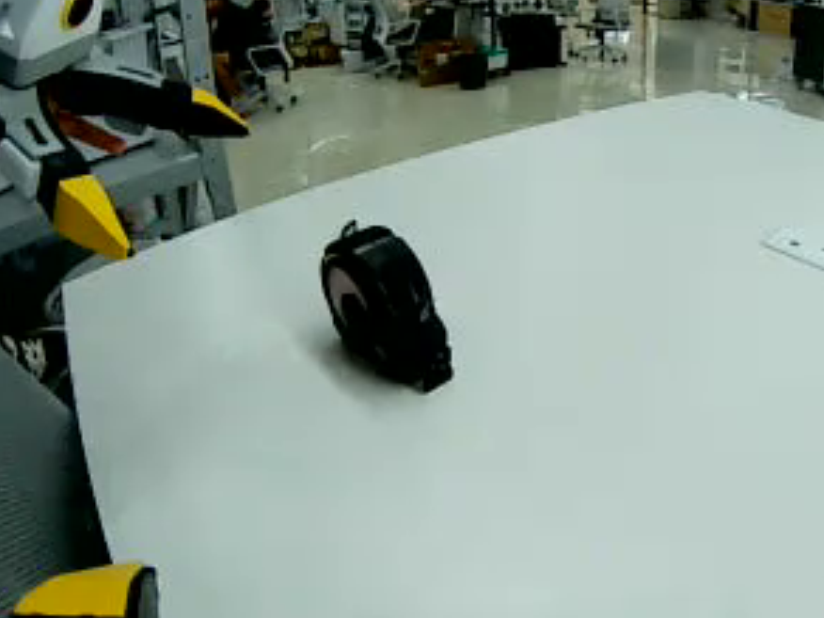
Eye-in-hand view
Say the depth of the rounded black tape measure. (in centimetres) Leave out the unit.

35.6

Okay, and how long is the rounded black tape measure, in centimetres? Leave out the unit.

11.0

